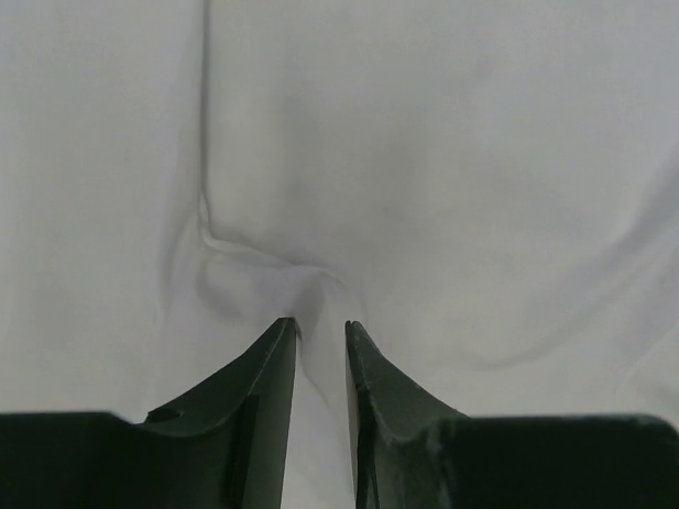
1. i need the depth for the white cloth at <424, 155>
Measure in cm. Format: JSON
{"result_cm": 17.0}
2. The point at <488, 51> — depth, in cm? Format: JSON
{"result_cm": 15.9}
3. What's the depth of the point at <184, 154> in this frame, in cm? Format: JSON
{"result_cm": 15.8}
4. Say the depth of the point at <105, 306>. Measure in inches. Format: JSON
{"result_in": 6.9}
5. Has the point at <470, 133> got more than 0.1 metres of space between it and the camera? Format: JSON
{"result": true}
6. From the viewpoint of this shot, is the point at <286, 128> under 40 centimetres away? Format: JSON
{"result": true}
